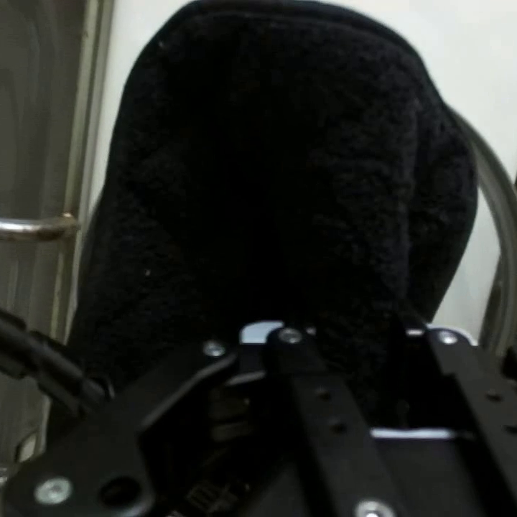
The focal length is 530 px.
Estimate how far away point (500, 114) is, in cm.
21.3
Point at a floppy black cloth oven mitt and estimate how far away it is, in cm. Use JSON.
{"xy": [286, 212], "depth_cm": 14.1}
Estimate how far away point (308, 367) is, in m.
0.11
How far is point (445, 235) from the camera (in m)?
0.15
